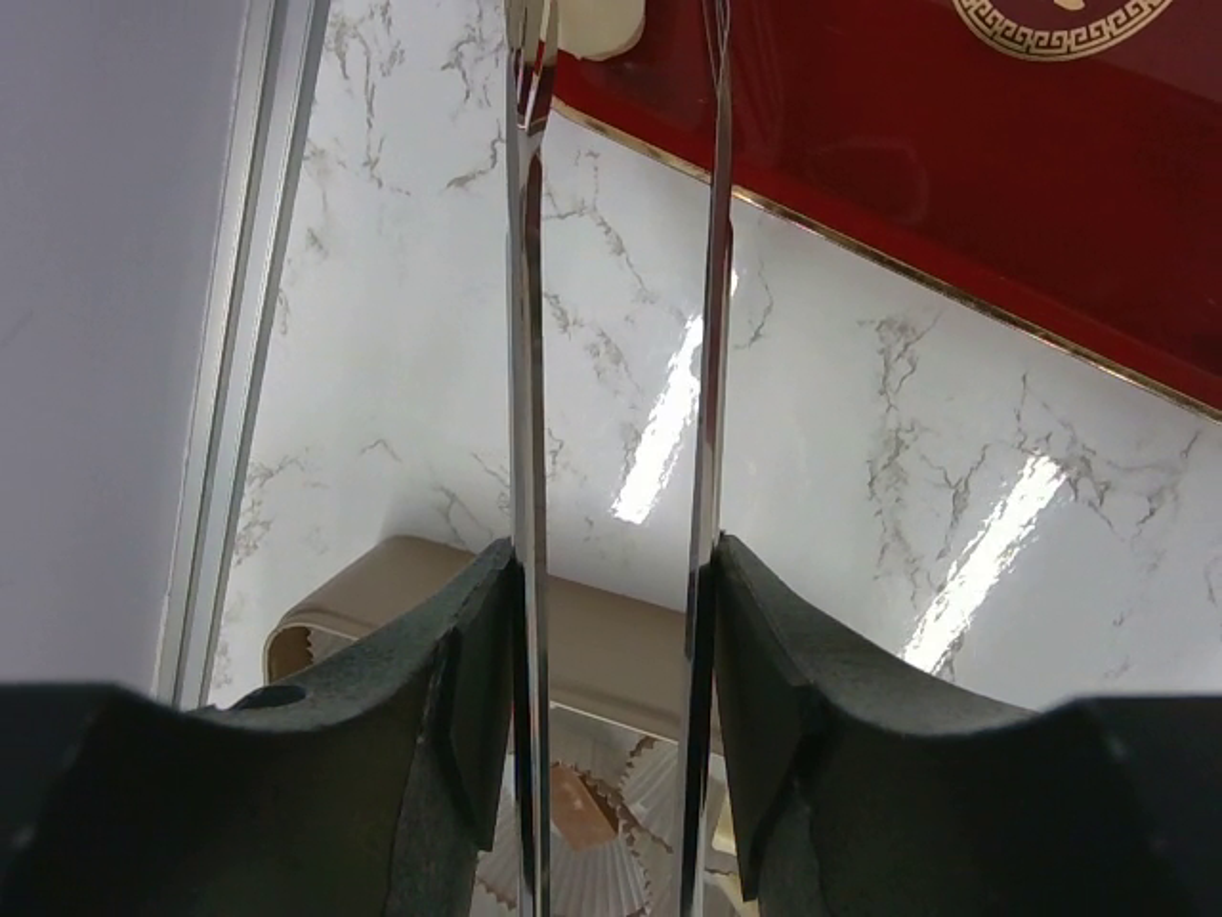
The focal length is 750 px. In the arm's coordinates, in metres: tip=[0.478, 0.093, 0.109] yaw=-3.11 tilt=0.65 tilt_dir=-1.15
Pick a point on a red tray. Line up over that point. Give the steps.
Red tray: pixel (1020, 151)
Where the gripper would land: (699, 440)
Gap right in the picture ≈ 0.080 m
Gap up in the picture ≈ 0.081 m
Picture right, in the arm's axes = (cos(yaw), sin(yaw)) = (cos(-3.11), sin(-3.11)) = (-1.000, -0.032)
Picture up, in the arm's axes = (-sin(yaw), cos(yaw)) = (0.032, -1.000)
Move = gap right · picture right + gap up · picture up = 0.080 · (-1.000, -0.032) + 0.081 · (0.032, -1.000) = (-0.077, -0.084) m
Target = tip + move = (0.478, 0.093) + (-0.077, -0.084) = (0.401, 0.009) m
Length of the move = √((-0.077)² + (-0.084)²) = 0.114 m
Lined up before the move (within 0.02 m)? 0.114 ≥ 0.02, so no
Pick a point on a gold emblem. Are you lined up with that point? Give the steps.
Gold emblem: pixel (1033, 29)
Where the gripper would land: (699, 440)
Gap right in the picture ≈ 0.079 m
Gap up in the picture ≈ 0.108 m
Picture right, in the arm's axes = (cos(yaw), sin(yaw)) = (cos(-3.11), sin(-3.11)) = (-1.000, -0.032)
Picture up, in the arm's axes = (-sin(yaw), cos(yaw)) = (0.032, -1.000)
Move = gap right · picture right + gap up · picture up = 0.079 · (-1.000, -0.032) + 0.108 · (0.032, -1.000) = (-0.076, -0.111) m
Target = tip + move = (0.478, 0.093) + (-0.076, -0.111) = (0.402, -0.018) m
Length of the move = √((-0.076)² + (-0.111)²) = 0.135 m
Lined up (within 0.02 m)? 0.135 ≥ 0.02, so no
